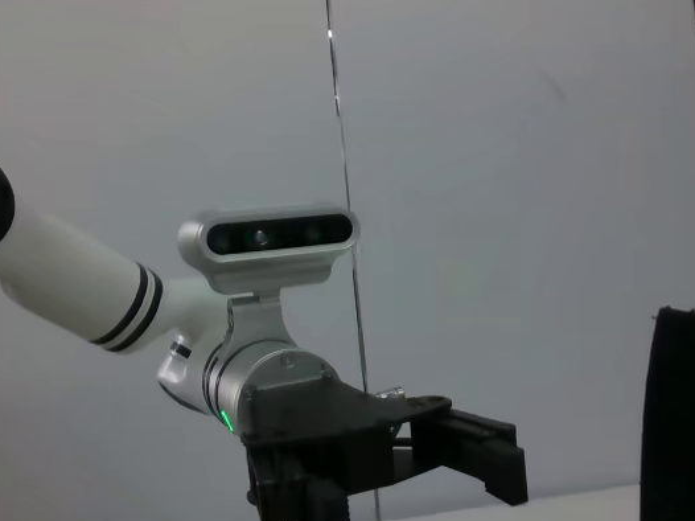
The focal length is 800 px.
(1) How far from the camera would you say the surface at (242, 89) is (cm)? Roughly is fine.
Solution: About 84 cm
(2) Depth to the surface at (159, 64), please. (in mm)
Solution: About 833 mm
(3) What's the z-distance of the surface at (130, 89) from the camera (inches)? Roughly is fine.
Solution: About 33 in
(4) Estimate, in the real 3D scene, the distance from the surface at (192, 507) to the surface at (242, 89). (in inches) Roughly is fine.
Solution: About 17 in
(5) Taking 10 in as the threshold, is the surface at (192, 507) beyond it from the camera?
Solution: Yes
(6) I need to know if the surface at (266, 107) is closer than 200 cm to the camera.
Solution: Yes
